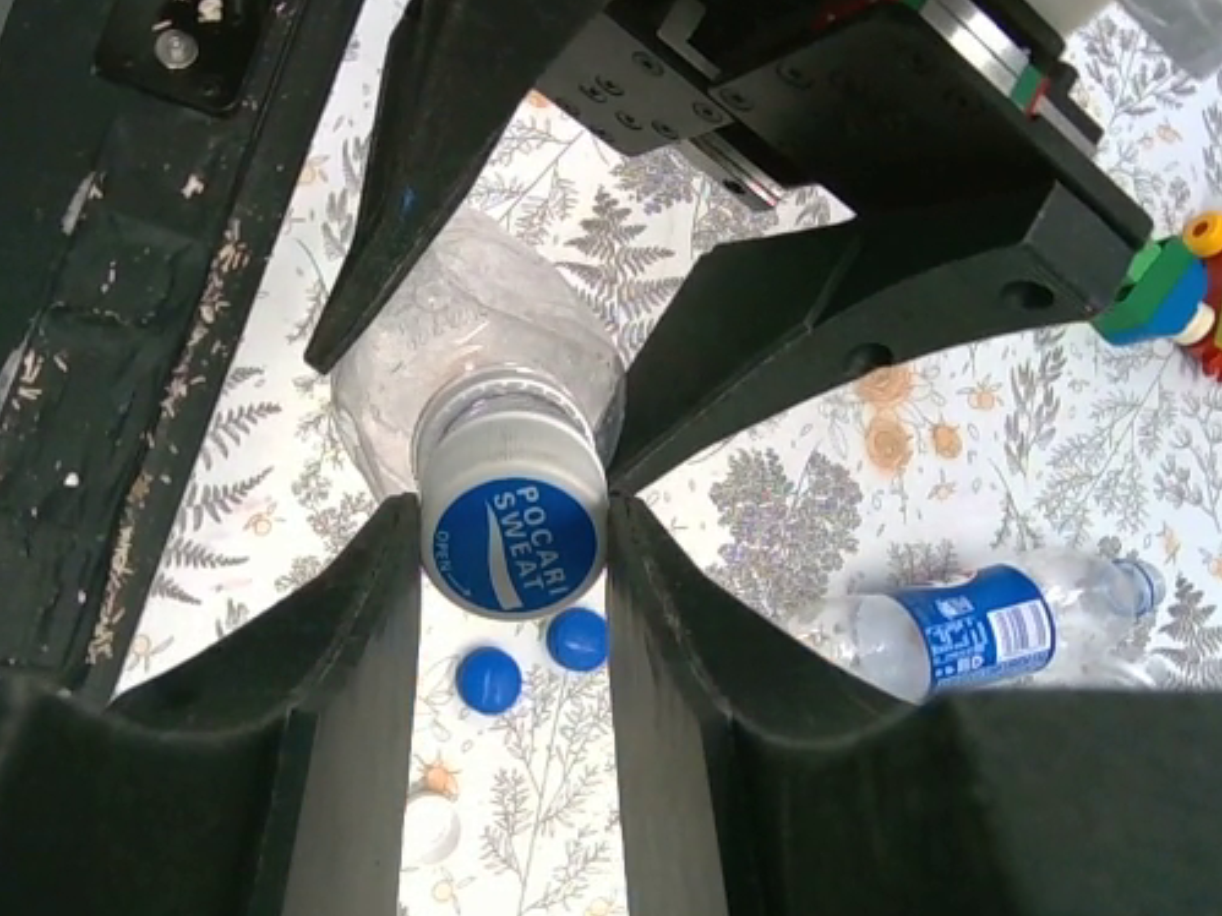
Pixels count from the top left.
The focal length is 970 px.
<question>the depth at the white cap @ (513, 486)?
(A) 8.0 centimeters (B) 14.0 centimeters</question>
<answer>B</answer>
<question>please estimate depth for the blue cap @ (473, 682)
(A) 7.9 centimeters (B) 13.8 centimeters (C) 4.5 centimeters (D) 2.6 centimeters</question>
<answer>A</answer>
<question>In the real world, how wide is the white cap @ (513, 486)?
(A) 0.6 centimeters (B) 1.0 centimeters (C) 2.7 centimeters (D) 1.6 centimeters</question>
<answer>C</answer>
